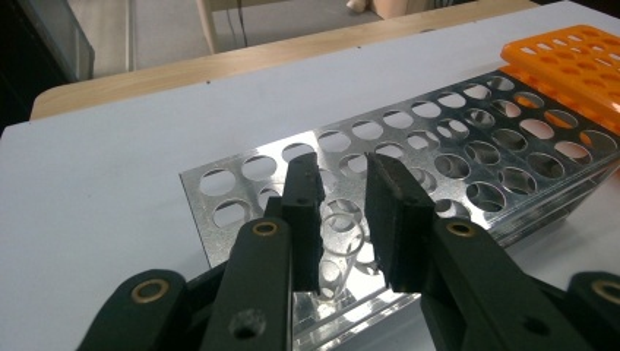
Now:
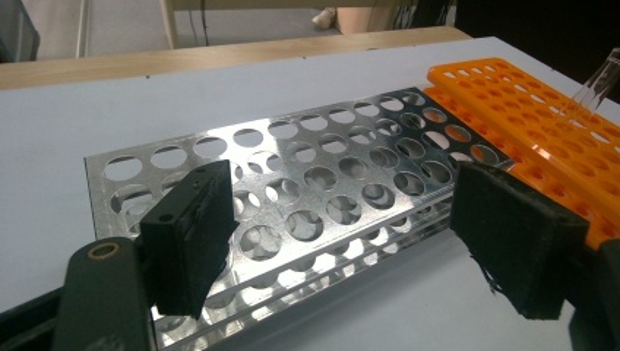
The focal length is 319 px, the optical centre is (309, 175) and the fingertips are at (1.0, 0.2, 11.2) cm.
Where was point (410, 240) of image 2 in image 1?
[508, 241]
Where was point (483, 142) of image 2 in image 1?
[594, 127]
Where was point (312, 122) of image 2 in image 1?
[395, 118]
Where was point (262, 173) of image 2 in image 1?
[356, 178]
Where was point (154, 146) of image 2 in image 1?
[243, 157]
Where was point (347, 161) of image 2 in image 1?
[443, 160]
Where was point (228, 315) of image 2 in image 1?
[331, 332]
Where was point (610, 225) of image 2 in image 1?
out of view
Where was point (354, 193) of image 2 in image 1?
[459, 195]
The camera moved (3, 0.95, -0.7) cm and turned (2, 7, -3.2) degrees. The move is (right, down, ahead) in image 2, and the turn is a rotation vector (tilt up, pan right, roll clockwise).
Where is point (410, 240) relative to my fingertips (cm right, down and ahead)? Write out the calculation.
Match in image 1: (508, 241)
Lens distortion: small
Corrected for the turn = (508, 241) rotated by (-2, -7, 3.2) degrees = (455, 257)
Parallax in x = 455 - 410 = 45 px
Pixels from centre = 455 - 309 = 146 px
Depth = (focal length * move right - pixels from centre * move ahead) / parallax = (319 * 3 - 146 * (-0.7)) / 45 = (957 - (-102.2)) / 45 = 1059.2 / 45 = 23.5 cm
Right of the camera = (x - centre x) * depth / focal length = (410 - 309) * 23.5 / 319 = 7.4 cm
Down from the camera = (y - centre y) * depth / focal length = (240 - 175) * 23.5 / 319 = 4.8 cm
From the fingertips = (right, down, depth) - fingertips = (7.4, 4.8, 23.5) - (1.0, 0.2, 11.2) = (6.4, 4.6, 12.3) cm
If I closed now, would that point be between the fingertips? no
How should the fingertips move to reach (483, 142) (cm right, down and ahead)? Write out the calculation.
Match in image 1: (594, 127)
Lens distortion: small
Corrected for the turn = (594, 127) rotated by (-2, -7, 3.2) degrees = (531, 156)
Parallax in x = 531 - 483 = 48 px
Pixels from centre = 531 - 309 = 222 px
Depth = (focal length * move right - pixels from centre * move ahead) / parallax = (319 * 3 - 222 * (-0.7)) / 48 = (957 - (-155.4)) / 48 = 1112.4 / 48 = 23.2 cm
Right of the camera = (x - centre x) * depth / focal length = (483 - 309) * 23.2 / 319 = 12.7 cm
Down from the camera = (y - centre y) * depth / focal length = (142 - 175) * 23.2 / 319 = -2.4 cm
From the fingertips = (right, down, depth) - fingertips = (12.7, -2.4, 23.2) - (1.0, 0.2, 11.2) = (11.7, -2.6, 12.0) cm
If I closed now, would that point be between the fingertips? no
